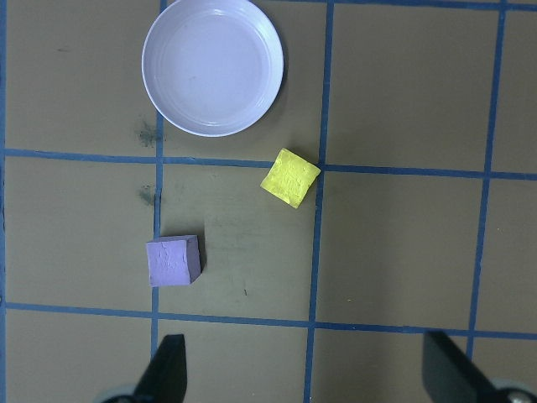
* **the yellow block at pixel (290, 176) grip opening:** 0.055 meters
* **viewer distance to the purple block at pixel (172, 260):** 0.528 meters
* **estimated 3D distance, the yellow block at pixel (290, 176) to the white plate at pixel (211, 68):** 0.200 meters
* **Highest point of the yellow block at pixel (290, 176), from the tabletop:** 0.058 meters
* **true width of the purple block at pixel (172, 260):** 0.070 meters
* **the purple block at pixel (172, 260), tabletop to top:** 0.060 meters
